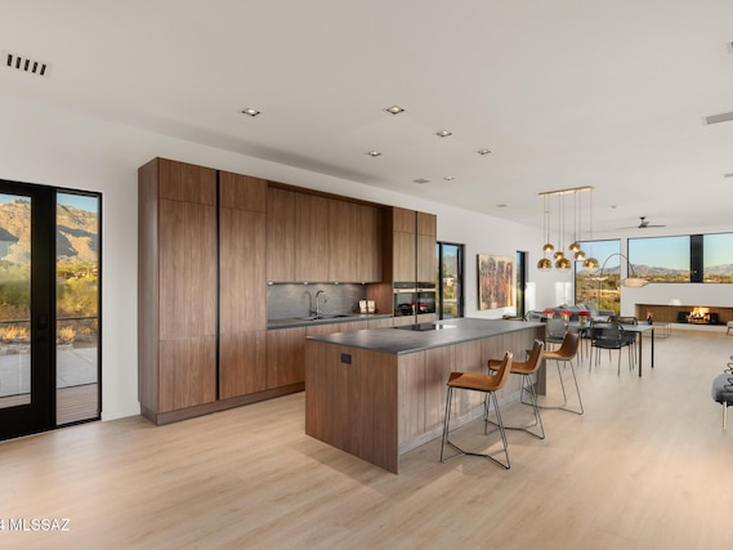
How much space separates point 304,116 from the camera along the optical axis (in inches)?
161

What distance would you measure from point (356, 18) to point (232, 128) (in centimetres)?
236

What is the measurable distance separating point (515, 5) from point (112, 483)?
13.8 ft

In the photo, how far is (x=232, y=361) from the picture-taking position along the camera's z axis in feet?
15.2

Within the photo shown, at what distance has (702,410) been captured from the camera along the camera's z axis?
4.61m

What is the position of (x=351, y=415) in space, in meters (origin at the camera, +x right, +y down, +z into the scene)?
(-0.13, 1.21, 3.46)

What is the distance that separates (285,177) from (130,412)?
3506 mm

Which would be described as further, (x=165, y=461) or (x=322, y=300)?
(x=322, y=300)

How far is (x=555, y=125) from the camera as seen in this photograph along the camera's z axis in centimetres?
421

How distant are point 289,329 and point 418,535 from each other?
327 cm

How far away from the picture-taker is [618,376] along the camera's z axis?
6.27m

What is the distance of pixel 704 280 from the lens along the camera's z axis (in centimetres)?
1164

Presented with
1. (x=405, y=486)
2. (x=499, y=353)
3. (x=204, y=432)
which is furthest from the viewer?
(x=499, y=353)

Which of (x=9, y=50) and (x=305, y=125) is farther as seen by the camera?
(x=305, y=125)

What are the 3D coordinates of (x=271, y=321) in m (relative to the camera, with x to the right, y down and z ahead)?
(-1.31, 0.64, 5.56)

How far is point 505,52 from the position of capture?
286 centimetres

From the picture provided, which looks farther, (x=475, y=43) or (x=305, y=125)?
(x=305, y=125)

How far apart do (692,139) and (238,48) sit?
4894mm

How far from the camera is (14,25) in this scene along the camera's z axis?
2.65m

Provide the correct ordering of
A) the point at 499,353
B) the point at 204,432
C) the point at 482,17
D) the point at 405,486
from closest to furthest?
1. the point at 482,17
2. the point at 405,486
3. the point at 204,432
4. the point at 499,353

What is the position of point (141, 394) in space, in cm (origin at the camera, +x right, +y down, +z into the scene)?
(-247, 131, 444)

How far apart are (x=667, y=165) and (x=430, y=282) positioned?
12.8 ft

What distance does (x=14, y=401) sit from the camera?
12.5ft
